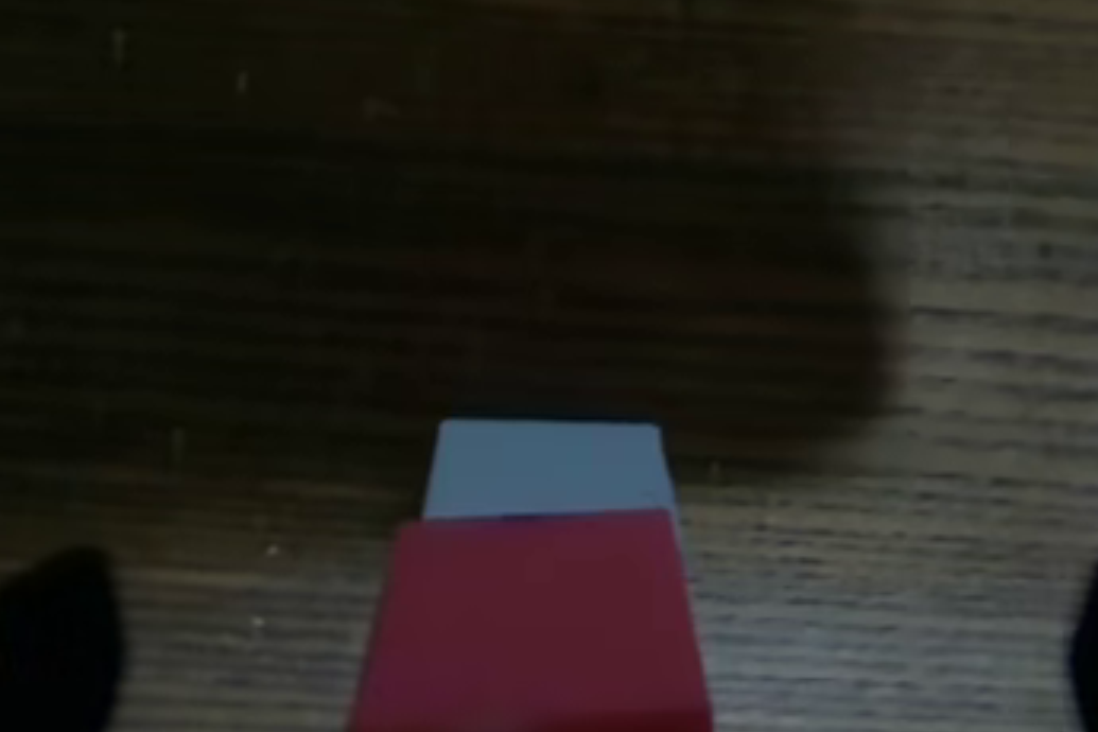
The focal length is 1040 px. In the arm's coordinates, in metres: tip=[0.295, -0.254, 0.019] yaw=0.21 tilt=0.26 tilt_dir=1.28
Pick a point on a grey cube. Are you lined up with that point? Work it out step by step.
Grey cube: pixel (549, 469)
Spot straight below the gripper: (585, 620)
Error right in the picture ≈ -0.004 m
Error up in the picture ≈ 0.007 m
Picture right, in the arm's axes = (cos(yaw), sin(yaw)) = (cos(0.21), sin(0.21)) = (0.978, 0.208)
Picture up, in the arm's axes = (-sin(yaw), cos(yaw)) = (-0.208, 0.978)
Move = error right × picture right + error up × picture up = -0.004 × (0.978, 0.208) + 0.007 × (-0.208, 0.978) = (-0.005, 0.006) m
Goal = tip + move = (0.295, -0.254) + (-0.005, 0.006) = (0.290, -0.248) m
Distance to move = √((-0.005)² + 0.006²) = 0.008 m
Lined up (within 0.02 m)? 0.008 < 0.02, so yes
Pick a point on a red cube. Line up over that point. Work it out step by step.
Red cube: pixel (529, 676)
Spot straight below the gripper: (585, 620)
Error right in the picture ≈ -0.006 m
Error up in the picture ≈ 0.007 m (as if seen from straight overhead; perspective puts the point's pixel below the landing spot)
Picture right, in the arm's axes = (cos(yaw), sin(yaw)) = (cos(0.21), sin(0.21)) = (0.978, 0.208)
Picture up, in the arm's axes = (-sin(yaw), cos(yaw)) = (-0.208, 0.978)
Move = error right × picture right + error up × picture up = -0.006 × (0.978, 0.208) + 0.007 × (-0.208, 0.978) = (-0.007, 0.006) m
Goal = tip + move = (0.295, -0.254) + (-0.007, 0.006) = (0.288, -0.248) m
Distance to move = √((-0.007)² + 0.006²) = 0.009 m
Lined up to begin with (within 0.02 m)? 0.009 < 0.02, so yes
